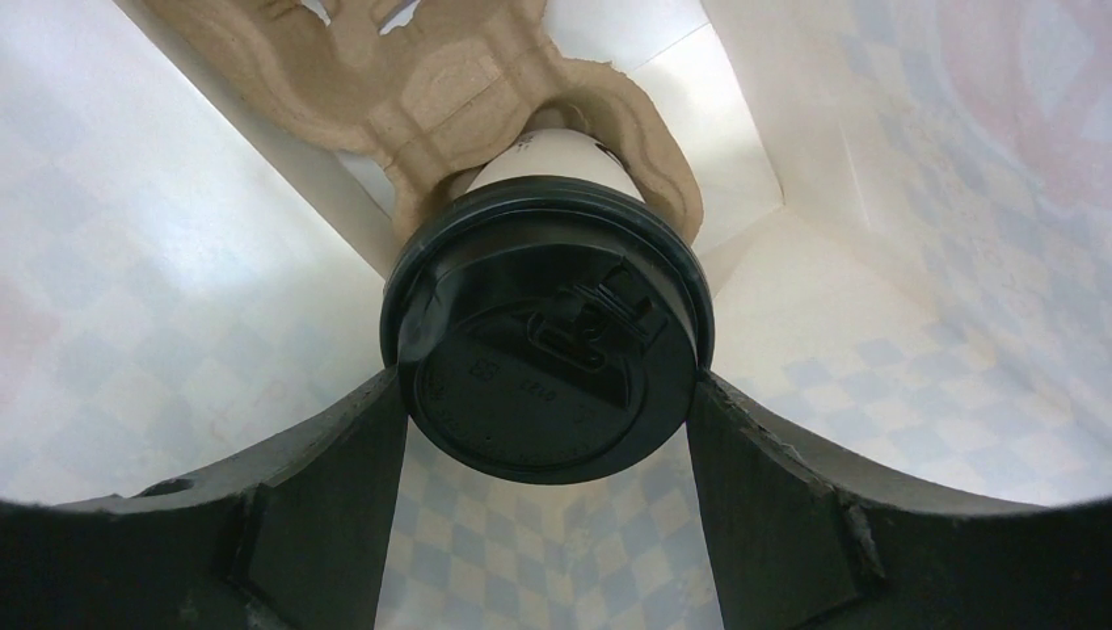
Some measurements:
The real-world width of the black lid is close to 7.8 cm.
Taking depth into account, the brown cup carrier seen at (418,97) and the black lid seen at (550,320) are 10.6 cm apart.
